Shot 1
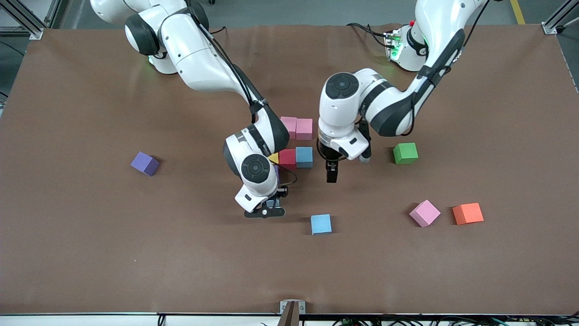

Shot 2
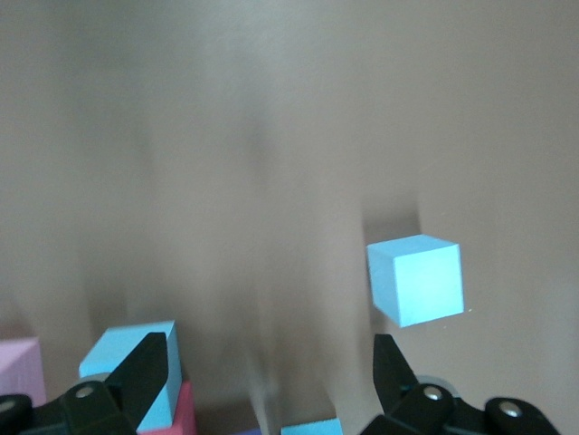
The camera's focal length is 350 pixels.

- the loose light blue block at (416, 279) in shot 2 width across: 8 cm
